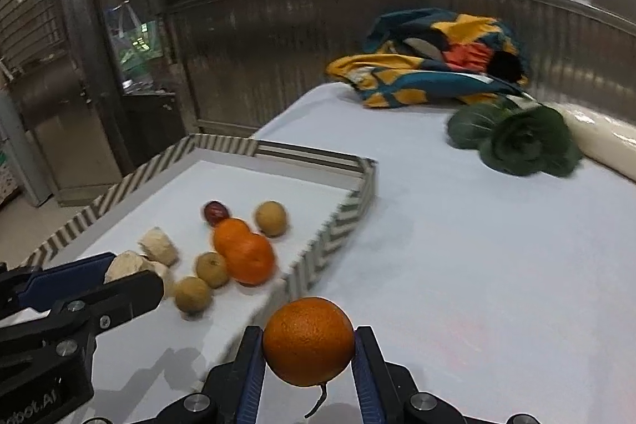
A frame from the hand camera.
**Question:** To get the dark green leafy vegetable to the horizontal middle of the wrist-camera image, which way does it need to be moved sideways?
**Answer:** Left

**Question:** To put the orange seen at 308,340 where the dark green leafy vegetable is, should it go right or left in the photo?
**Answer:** Right

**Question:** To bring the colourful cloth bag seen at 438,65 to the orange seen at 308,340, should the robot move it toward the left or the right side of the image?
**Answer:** Left

